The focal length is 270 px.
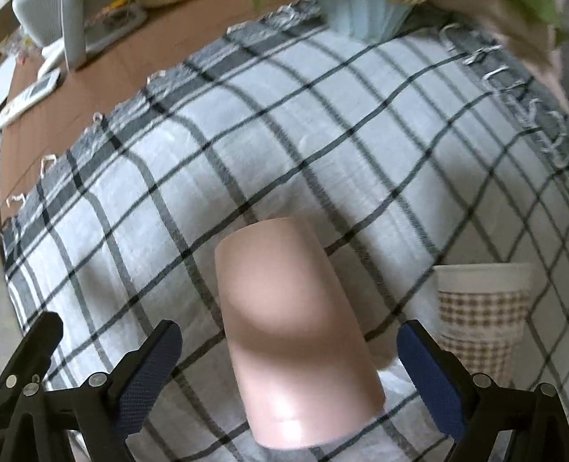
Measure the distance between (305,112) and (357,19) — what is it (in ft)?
0.455

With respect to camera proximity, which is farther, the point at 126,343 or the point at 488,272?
the point at 126,343

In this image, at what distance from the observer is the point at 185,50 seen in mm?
251

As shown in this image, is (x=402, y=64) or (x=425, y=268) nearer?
(x=425, y=268)

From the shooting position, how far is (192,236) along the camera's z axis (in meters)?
0.186

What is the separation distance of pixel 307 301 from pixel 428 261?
114mm

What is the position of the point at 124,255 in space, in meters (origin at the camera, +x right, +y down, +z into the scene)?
(-0.123, 0.018, 0.184)

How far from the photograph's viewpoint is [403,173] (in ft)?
0.647

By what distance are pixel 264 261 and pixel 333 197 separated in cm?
8.9

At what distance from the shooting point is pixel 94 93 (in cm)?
24.5

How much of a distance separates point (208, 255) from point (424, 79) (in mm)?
270

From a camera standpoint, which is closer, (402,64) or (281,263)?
(281,263)

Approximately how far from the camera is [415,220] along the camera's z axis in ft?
0.613

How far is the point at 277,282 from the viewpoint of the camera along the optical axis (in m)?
0.119

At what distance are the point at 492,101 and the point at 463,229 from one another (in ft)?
0.613

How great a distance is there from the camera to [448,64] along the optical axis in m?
0.237

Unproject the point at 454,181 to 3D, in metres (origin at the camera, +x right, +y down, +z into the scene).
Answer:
(0.143, -0.043, 0.195)

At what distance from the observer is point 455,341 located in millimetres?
128

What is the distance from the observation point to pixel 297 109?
213 mm

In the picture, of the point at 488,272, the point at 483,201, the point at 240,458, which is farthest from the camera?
the point at 483,201

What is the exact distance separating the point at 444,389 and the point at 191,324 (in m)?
0.157

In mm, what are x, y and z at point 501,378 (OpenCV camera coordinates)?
(129, 85, 105)

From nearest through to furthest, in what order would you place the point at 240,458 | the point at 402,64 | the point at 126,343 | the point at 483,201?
1. the point at 240,458
2. the point at 126,343
3. the point at 483,201
4. the point at 402,64
